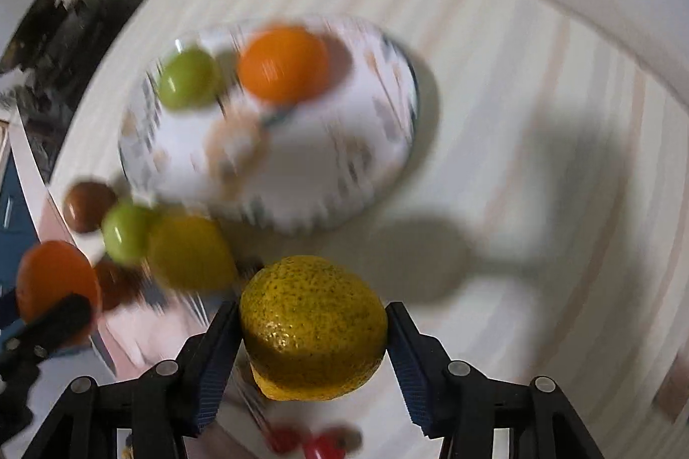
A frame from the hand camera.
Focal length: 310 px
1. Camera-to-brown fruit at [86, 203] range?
9.8 inches
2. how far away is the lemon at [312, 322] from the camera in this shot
3.6 inches
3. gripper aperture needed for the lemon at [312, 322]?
1.9 inches
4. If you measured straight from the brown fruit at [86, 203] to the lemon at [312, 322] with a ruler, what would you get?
11.0 inches
